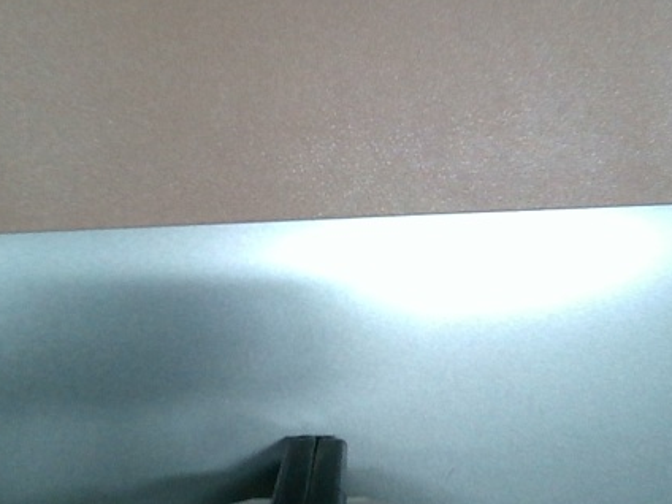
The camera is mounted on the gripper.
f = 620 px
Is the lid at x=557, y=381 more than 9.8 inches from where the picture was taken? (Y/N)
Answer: N
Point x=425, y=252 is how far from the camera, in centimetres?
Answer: 16.9 centimetres
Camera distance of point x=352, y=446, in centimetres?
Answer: 16.5 centimetres
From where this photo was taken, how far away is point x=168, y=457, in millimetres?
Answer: 159 millimetres
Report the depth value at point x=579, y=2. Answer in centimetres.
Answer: 17.9 centimetres
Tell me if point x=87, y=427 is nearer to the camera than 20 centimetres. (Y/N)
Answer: Y
